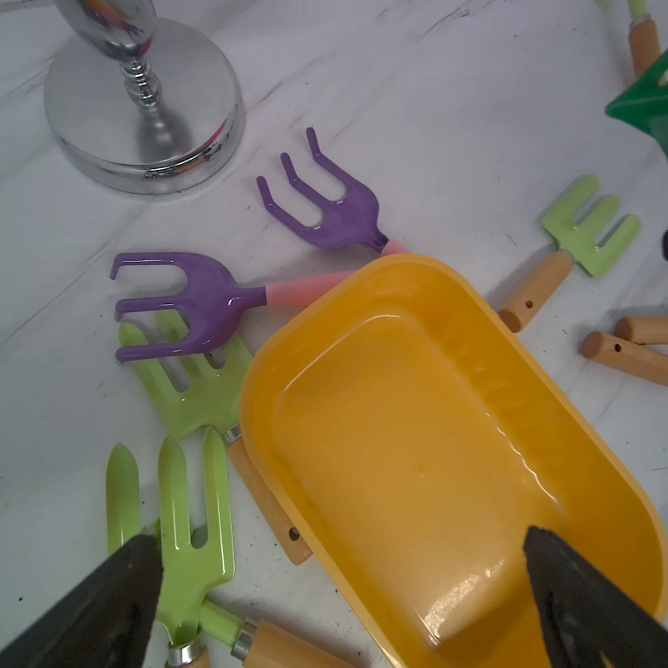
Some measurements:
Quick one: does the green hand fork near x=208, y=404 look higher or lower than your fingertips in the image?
Higher.
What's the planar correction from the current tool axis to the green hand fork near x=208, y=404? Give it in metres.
0.081 m left / 0.063 m down.
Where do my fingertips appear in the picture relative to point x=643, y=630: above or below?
Above.
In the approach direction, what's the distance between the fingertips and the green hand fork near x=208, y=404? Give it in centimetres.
Approx. 14.0 cm.
